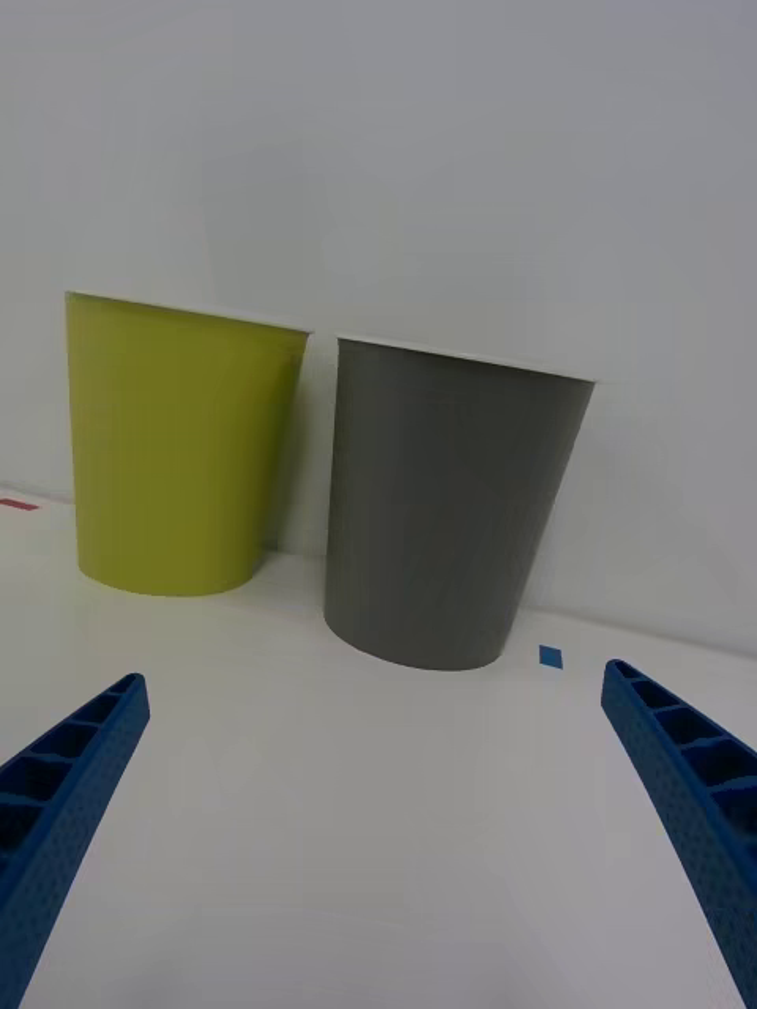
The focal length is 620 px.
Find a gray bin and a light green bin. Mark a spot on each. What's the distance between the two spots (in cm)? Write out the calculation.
Gray bin: at (440, 502), depth ≈ 42.2 cm
Light green bin: at (177, 450), depth ≈ 46.8 cm
Offset in the image plane ≈ 19.8 cm
Depth offset = 46.8 − 42.2 = 4.6 cm
Total distance = √(offset in the image plane² + depth offset²) = √(19.8² + 4.6²) = 20.3 cm
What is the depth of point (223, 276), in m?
0.598
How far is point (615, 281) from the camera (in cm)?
53.8
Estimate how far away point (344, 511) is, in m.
0.467
